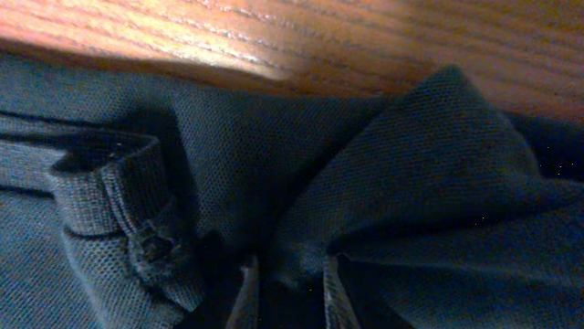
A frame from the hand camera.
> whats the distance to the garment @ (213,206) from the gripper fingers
3.4 cm
